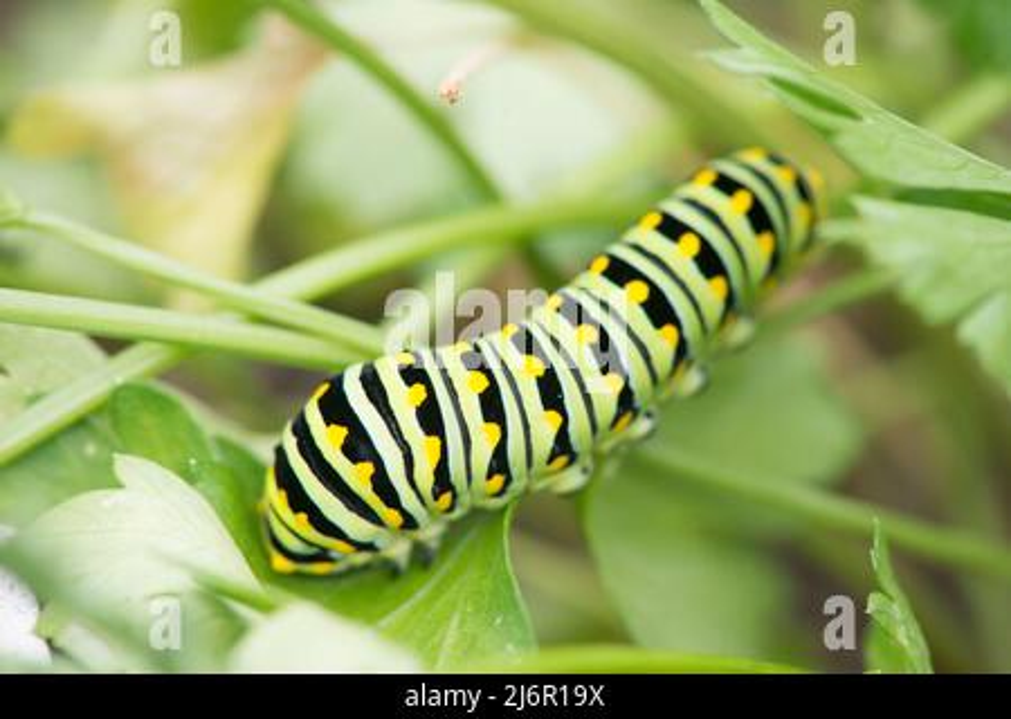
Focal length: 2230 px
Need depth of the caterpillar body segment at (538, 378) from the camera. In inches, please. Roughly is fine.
5 inches
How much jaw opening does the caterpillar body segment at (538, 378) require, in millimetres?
10 millimetres
